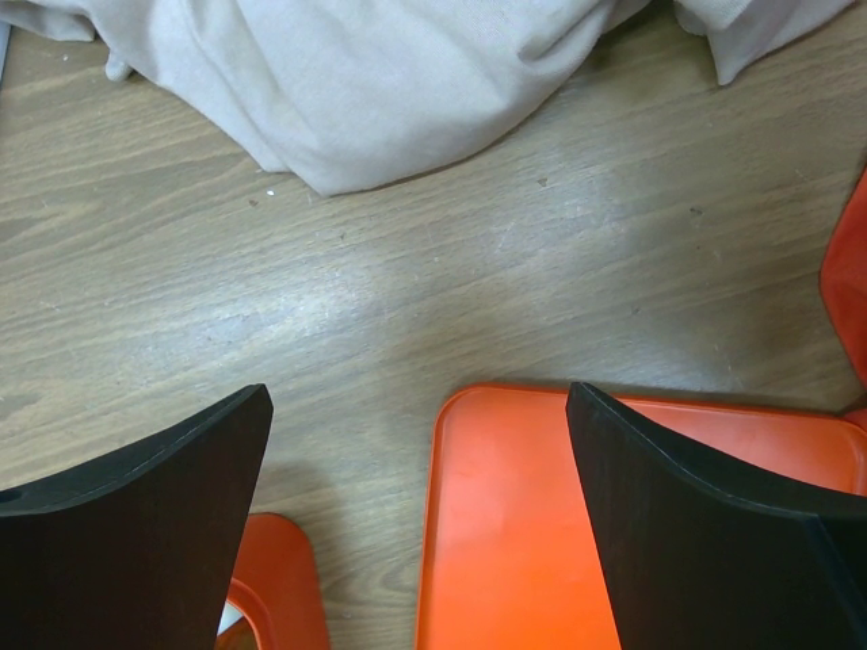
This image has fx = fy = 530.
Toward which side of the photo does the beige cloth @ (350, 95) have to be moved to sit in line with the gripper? right
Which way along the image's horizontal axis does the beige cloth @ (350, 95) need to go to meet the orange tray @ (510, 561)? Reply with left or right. right
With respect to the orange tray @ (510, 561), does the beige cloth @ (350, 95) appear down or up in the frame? up
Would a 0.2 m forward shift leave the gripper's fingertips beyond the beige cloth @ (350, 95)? yes
